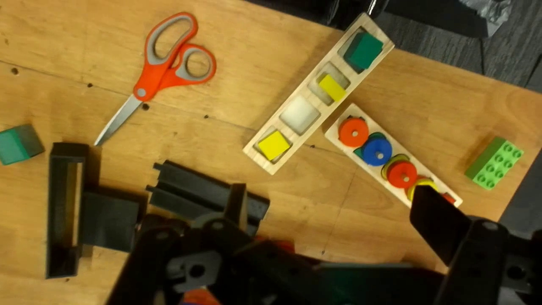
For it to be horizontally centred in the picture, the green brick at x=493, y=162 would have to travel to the left.
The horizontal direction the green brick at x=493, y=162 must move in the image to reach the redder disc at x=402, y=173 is left.
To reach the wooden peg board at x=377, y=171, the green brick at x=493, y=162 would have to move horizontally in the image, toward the left.
